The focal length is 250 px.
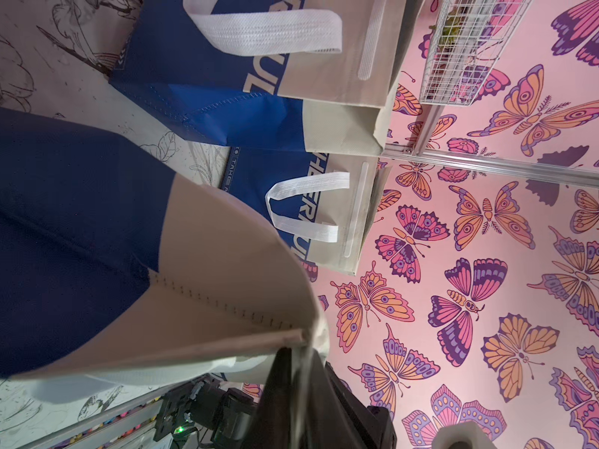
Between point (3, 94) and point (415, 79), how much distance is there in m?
0.711

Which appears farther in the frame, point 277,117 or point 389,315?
point 389,315

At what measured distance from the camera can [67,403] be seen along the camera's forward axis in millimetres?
277

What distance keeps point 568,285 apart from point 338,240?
0.738 m

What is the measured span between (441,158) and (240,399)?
836mm

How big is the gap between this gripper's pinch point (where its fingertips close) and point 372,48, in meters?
0.209

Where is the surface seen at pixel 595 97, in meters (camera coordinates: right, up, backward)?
(0.653, 0.262, -0.552)

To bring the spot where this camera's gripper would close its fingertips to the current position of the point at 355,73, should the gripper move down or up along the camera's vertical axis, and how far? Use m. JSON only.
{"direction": "up", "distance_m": 0.158}

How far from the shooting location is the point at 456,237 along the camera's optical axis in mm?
779

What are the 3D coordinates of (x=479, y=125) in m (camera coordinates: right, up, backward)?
(0.497, 0.257, -0.692)

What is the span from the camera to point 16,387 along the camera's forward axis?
232 millimetres

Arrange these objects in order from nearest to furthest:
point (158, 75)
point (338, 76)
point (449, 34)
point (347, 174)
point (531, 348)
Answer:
point (338, 76), point (158, 75), point (347, 174), point (449, 34), point (531, 348)

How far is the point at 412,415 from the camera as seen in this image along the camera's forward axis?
2.242 ft

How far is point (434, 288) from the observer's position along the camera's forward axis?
2.476 ft

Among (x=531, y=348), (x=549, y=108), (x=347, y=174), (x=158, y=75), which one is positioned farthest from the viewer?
(x=531, y=348)

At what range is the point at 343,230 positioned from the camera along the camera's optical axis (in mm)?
415

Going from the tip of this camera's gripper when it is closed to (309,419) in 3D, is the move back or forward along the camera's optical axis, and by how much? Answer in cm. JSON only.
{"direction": "back", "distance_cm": 3.3}

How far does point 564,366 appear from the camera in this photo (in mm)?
647

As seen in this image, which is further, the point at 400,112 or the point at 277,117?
the point at 400,112

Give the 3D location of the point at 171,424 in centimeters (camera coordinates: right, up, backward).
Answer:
(-22.5, -33.0, -44.7)

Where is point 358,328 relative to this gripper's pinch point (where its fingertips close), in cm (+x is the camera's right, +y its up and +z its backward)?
(17.9, -24.7, -67.3)

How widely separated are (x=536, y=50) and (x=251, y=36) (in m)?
0.625

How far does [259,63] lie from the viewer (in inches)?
8.22

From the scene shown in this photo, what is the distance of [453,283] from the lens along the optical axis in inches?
29.45

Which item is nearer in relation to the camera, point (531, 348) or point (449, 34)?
point (449, 34)

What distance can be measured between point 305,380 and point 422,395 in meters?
0.801

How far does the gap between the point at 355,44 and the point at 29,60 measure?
0.259m
